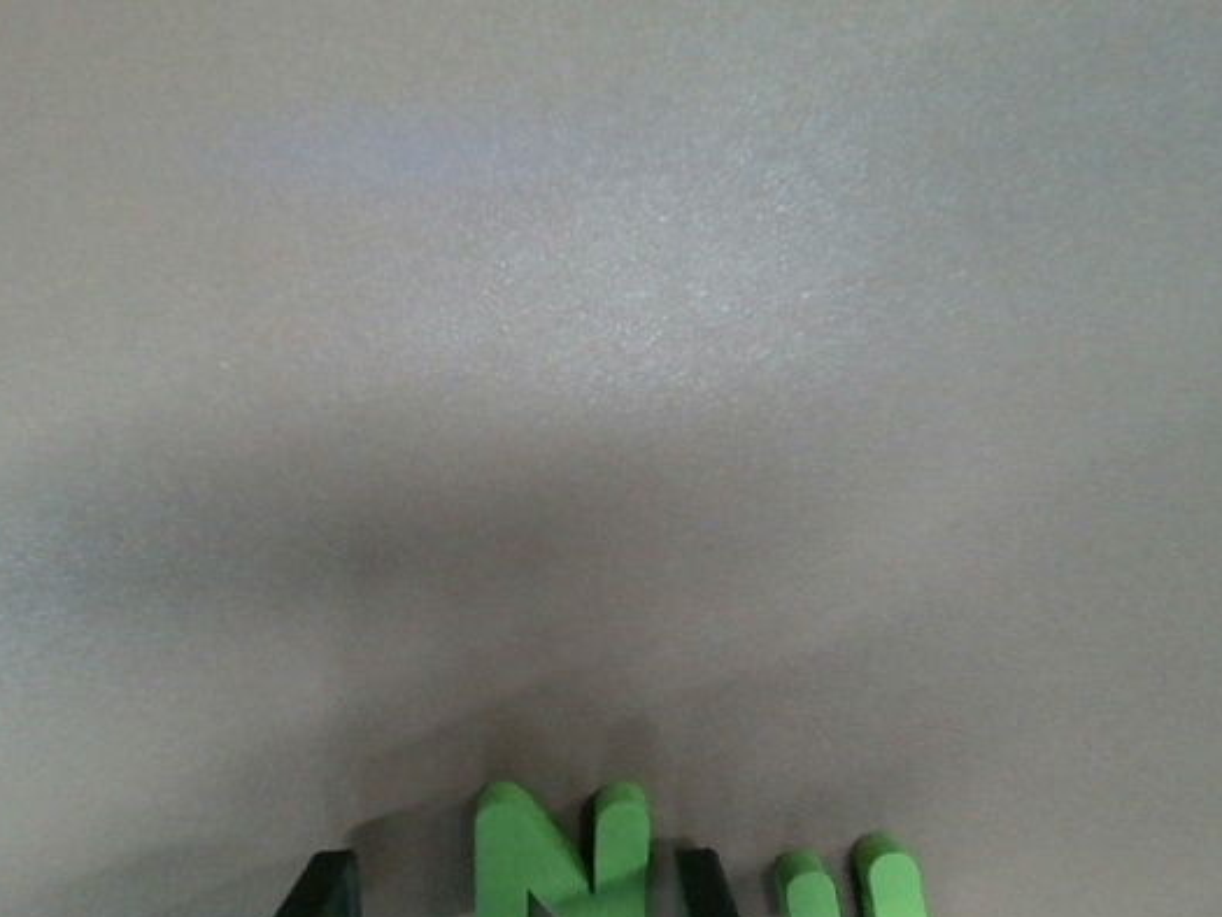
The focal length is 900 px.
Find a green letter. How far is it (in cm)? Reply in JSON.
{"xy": [527, 859], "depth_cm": 15.0}
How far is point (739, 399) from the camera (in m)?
0.145
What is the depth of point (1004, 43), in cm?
13.7
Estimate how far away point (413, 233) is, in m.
0.139
